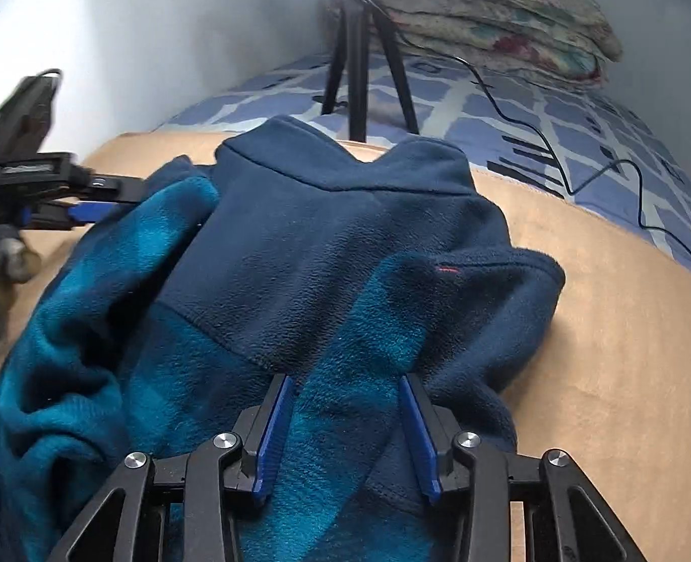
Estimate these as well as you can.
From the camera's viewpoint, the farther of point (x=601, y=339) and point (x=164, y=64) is point (x=164, y=64).
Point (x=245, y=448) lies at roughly 71 mm from the camera.
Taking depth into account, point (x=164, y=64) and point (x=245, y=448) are 625 mm apart.
